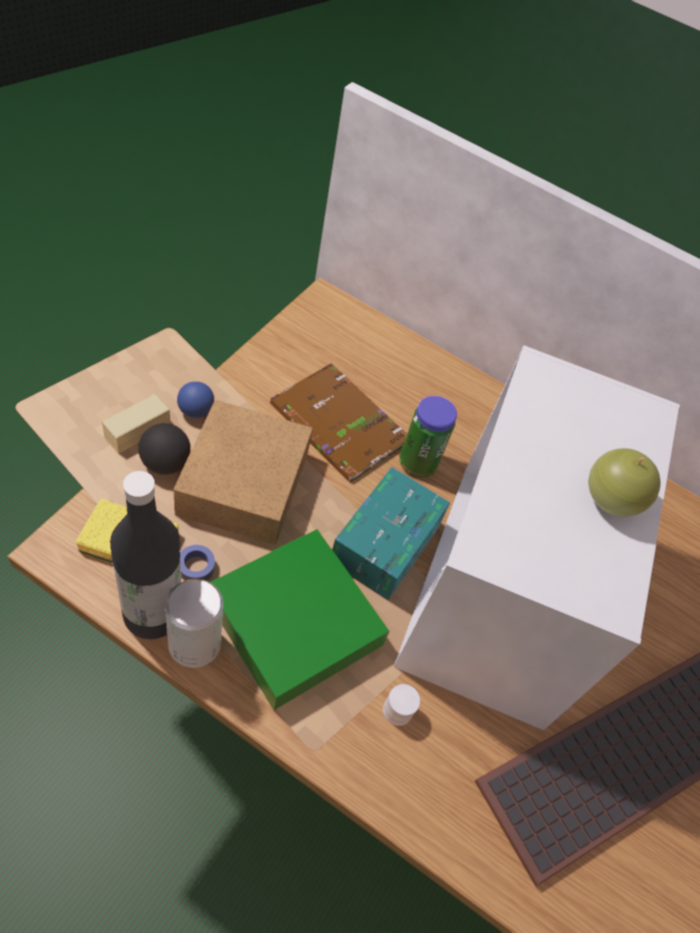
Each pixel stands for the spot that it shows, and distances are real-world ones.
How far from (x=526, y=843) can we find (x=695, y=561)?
52.1 centimetres

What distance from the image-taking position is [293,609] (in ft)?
3.391

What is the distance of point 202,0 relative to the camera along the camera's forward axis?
3518 millimetres

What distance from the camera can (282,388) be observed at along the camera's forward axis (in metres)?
1.303

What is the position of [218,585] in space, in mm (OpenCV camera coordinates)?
(-168, 152, 1036)

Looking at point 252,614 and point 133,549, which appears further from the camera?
point 252,614

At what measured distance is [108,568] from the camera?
107.9cm

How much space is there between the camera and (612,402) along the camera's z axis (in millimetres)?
1003

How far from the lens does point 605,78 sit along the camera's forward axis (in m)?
3.963

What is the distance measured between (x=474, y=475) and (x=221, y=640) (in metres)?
0.464

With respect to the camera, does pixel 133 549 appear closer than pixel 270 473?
Yes

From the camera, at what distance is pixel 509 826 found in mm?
953

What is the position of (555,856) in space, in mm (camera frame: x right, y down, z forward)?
(238, 451, 939)

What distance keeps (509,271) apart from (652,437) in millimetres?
385

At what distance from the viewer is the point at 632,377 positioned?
4.052 ft

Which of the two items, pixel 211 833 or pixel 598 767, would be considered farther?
pixel 211 833

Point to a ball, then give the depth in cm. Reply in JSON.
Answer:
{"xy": [195, 399], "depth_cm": 119.9}

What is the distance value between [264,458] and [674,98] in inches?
147.19
